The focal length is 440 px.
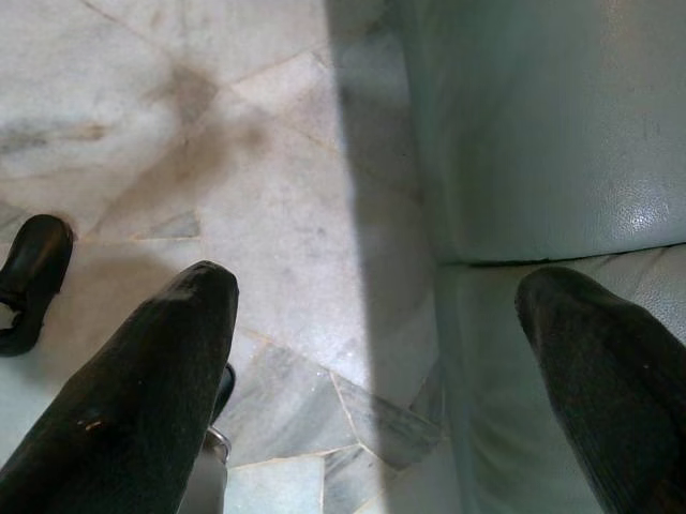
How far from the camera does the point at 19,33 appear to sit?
0.610 metres

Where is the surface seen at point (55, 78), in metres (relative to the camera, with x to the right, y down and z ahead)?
(-0.411, -0.248, 0.617)

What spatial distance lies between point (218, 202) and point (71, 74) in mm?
273

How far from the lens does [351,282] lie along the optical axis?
2.248ft

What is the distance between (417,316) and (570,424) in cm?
62.6

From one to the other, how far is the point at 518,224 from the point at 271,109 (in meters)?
0.445

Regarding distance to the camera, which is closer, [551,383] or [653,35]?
[551,383]

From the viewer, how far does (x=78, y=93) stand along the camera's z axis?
621 millimetres

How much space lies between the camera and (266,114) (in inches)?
26.13

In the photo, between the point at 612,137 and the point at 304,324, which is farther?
the point at 304,324

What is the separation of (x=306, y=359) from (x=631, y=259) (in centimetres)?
46.7

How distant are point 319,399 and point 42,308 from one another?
417 millimetres

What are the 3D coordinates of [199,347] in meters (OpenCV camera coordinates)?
(-0.026, 0.017, 0.077)

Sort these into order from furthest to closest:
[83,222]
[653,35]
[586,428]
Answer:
1. [83,222]
2. [653,35]
3. [586,428]

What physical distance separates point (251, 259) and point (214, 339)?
0.583 meters

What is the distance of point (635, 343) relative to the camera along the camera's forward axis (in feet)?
0.223

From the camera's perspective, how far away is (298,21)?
67.5cm

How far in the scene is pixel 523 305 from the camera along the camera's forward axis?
0.103 m

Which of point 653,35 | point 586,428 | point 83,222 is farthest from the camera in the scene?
point 83,222

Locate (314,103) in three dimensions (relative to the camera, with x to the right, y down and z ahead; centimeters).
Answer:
(-4.6, -23.2, 67.7)

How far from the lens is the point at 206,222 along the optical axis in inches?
25.50

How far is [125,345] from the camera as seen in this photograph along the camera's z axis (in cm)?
6.7

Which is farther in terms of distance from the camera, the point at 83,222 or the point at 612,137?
the point at 83,222
